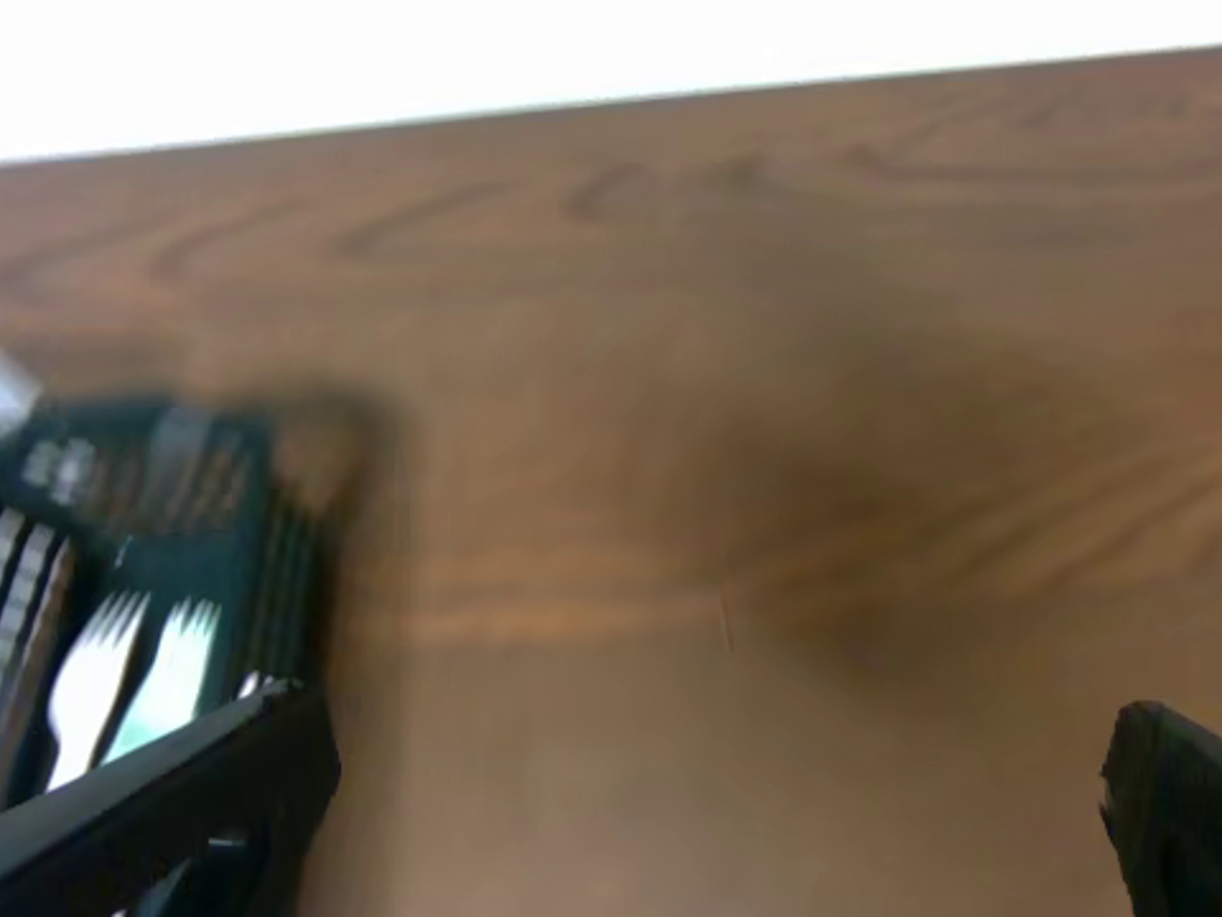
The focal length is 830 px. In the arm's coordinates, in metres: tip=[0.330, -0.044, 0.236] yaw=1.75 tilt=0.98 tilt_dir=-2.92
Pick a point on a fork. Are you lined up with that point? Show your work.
Fork: at (95, 663)
Spot straight below the gripper: (756, 895)
Gap right in the picture ≈ -0.274 m
Gap up in the picture ≈ 0.081 m
Picture right, in the arm's axes = (cos(yaw), sin(yaw)) = (cos(1.75), sin(1.75)) = (-0.178, 0.984)
Picture up, in the arm's axes = (-sin(yaw), cos(yaw)) = (-0.984, -0.178)
Move = gap right × picture right + gap up × picture up = -0.274 × (-0.178, 0.984) + 0.081 × (-0.984, -0.178) = (-0.031, -0.284) m
Target = tip + move = (0.330, -0.044) + (-0.031, -0.284) = (0.299, -0.328) m
Distance to move = √((-0.031)² + (-0.284)²) = 0.286 m
Lined up (within 0.02 m)? 0.286 ≥ 0.02, so no
